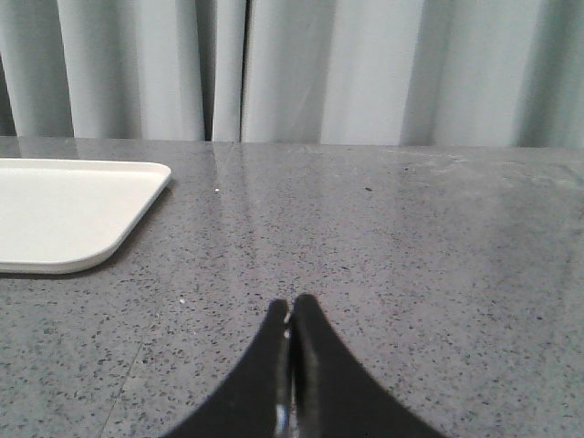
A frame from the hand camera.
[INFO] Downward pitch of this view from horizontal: 24°
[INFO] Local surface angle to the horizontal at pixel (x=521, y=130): 89°
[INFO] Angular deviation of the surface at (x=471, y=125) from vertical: 1°
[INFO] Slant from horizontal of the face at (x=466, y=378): 0°
